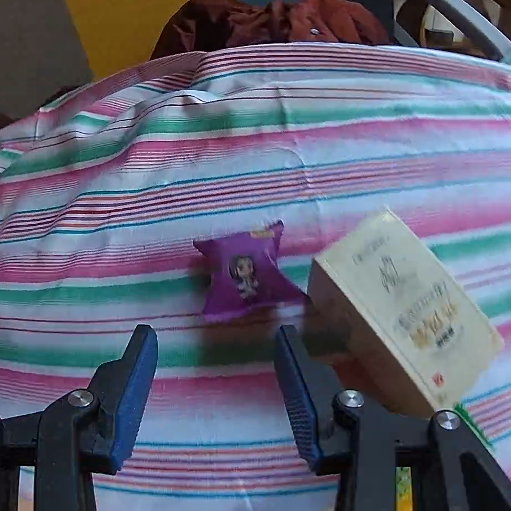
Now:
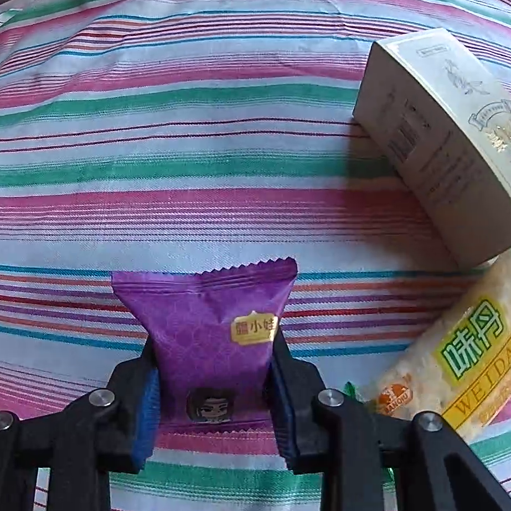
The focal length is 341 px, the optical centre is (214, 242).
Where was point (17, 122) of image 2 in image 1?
[29, 303]
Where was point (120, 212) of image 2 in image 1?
hidden
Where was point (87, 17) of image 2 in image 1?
[75, 181]
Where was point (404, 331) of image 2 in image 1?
hidden
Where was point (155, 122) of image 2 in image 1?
[145, 313]
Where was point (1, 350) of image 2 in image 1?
hidden
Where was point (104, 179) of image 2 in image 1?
hidden
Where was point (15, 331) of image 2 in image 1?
hidden
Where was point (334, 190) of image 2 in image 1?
hidden
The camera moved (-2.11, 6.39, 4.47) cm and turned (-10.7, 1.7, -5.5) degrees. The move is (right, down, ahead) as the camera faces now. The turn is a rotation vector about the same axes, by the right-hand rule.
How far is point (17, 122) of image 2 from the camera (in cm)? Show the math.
Match in image 1: (29, 303)
Lens distortion: too large to triangulate
Depth ~ 18.0 cm
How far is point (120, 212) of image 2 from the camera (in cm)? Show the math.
Match in image 1: hidden, so can't triangulate
Depth ~ 15.1 cm
